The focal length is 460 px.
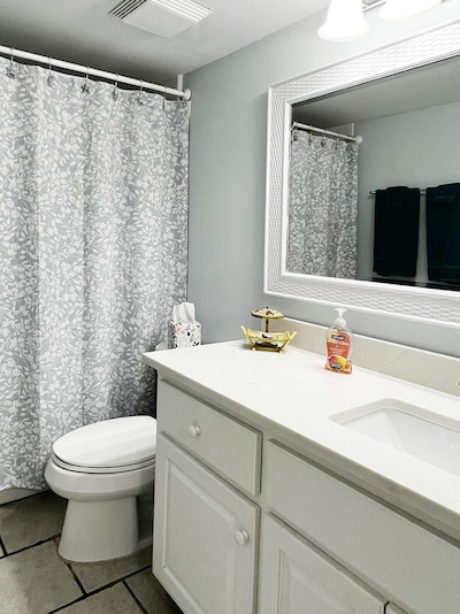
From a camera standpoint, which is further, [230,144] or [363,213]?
[230,144]

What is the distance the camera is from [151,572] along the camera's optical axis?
1.80m

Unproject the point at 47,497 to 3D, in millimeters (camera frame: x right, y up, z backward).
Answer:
(-910, -952, -2276)

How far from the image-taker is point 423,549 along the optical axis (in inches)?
30.2

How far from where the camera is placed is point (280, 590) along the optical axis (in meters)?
1.06

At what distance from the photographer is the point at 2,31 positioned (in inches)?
77.1

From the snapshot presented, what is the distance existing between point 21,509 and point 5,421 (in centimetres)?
46

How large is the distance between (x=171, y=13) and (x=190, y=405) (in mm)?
1392

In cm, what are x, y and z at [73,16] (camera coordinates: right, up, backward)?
(-62, 113, -182)

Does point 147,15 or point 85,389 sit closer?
point 147,15

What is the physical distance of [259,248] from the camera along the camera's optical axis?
199cm

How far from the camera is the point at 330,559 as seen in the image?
945mm

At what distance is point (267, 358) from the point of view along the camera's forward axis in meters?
1.62

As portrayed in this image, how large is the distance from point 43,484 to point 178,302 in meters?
1.10

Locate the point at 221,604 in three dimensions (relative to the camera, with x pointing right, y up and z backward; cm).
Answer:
(-2, -81, -125)

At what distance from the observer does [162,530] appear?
1527 mm

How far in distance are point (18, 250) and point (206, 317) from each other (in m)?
0.91

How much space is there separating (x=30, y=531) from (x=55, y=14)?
2.14 meters

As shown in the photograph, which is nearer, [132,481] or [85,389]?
[132,481]

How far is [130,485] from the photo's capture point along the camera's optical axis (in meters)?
1.75

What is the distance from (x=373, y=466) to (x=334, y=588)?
0.30 metres
